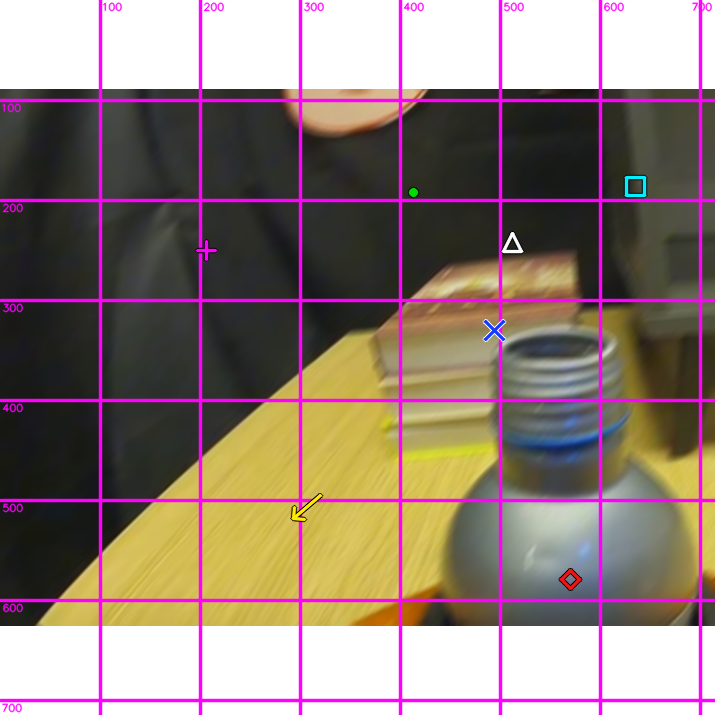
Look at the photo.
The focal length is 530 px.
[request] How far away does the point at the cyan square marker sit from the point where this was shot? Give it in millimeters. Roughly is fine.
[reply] Looks like 264 mm.
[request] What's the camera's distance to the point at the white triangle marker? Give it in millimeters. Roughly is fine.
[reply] The point at the white triangle marker sits about 771 mm away.
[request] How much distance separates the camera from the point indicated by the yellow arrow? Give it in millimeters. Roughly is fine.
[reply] About 429 mm from the camera.
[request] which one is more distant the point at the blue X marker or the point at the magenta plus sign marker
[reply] The point at the magenta plus sign marker is deeper.
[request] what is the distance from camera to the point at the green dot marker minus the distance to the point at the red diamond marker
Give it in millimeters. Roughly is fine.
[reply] The gap is 723 mm.
